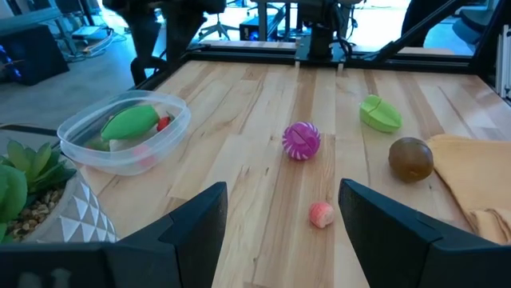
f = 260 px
<question>Laying a cloth over one half of the frame, right or left, which half leaves the part of the container at column 130, row 161 covered?</question>
<answer>left</answer>
<question>If this photo were cut into a left photo and a right photo, which one, right or left, would the container at column 130, row 161 mostly fit into?</question>
<answer>left</answer>
